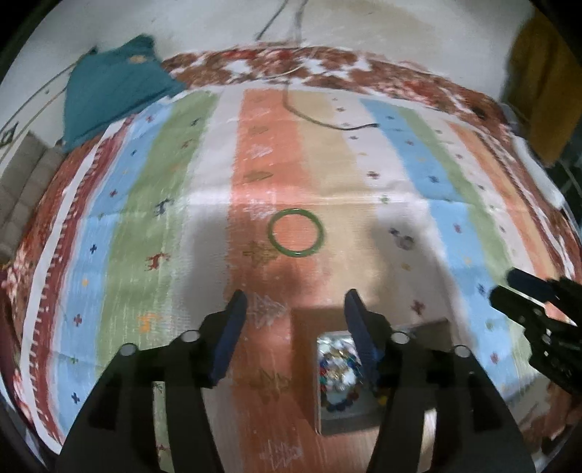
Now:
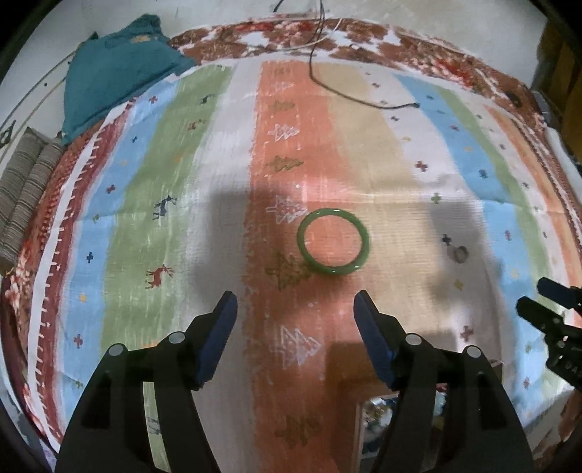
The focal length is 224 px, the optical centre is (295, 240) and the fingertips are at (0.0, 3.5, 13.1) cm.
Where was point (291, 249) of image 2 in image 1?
[263, 238]
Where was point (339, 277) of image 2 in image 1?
[300, 259]
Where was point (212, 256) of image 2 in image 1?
[202, 244]
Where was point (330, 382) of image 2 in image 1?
[295, 340]
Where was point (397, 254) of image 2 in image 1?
[349, 242]
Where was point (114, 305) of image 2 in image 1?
[115, 286]
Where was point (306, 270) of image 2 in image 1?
[274, 253]
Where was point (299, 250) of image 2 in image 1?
[269, 239]
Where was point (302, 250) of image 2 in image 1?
[271, 239]
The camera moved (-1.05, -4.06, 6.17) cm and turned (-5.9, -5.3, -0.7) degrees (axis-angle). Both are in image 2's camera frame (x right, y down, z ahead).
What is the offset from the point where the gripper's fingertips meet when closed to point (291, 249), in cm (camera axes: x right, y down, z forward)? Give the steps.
In image 1: (263, 238)
Lens distortion: small
Without the rotation = (263, 238) rotated by (5.9, 5.3, 0.7) degrees = (284, 215)
Disparity in y = 215 - 249 = -34 px
Pixels from centre = 215 - 240 = -25 px
Depth = (focal length * move down - pixels from centre * move ahead) / disparity = (224 * (-4.06) - (-25) * 6.17) / (-34) = (-909.44 - (-154.25)) / (-34) = -755.19 / (-34) = 22.2 cm
Right of the camera = (x - centre x) * depth / focal length = (291 - 295) * 22.2 / 224 = -0.4 cm
Down from the camera = (y - centre y) * depth / focal length = (249 - 240) * 22.2 / 224 = 0.9 cm
From the fingertips = (right, down, depth) - fingertips = (-0.4, 0.9, 22.2) - (0.0, 3.5, 13.1) = (-0.4, -2.6, 9.1) cm
Between the fingers? no
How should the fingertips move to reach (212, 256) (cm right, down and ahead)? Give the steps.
In image 1: (202, 244)
Lens distortion: small
Without the rotation = (202, 244) rotated by (5.9, 5.3, 0.7) degrees = (225, 220)
Disparity in y = 220 - 256 = -36 px
Pixels from centre = 220 - 240 = -20 px
Depth = (focal length * move down - pixels from centre * move ahead) / disparity = (224 * (-4.06) - (-20) * 6.17) / (-36) = (-909.44 - (-123.4)) / (-36) = -786.04 / (-36) = 21.8 cm
Right of the camera: about -8.4 cm
Down from the camera: about 1.7 cm
From the fingertips = (right, down, depth) - fingertips = (-8.4, 1.7, 21.8) - (0.0, 3.5, 13.1) = (-8.4, -1.8, 8.7) cm
Between the fingers? no
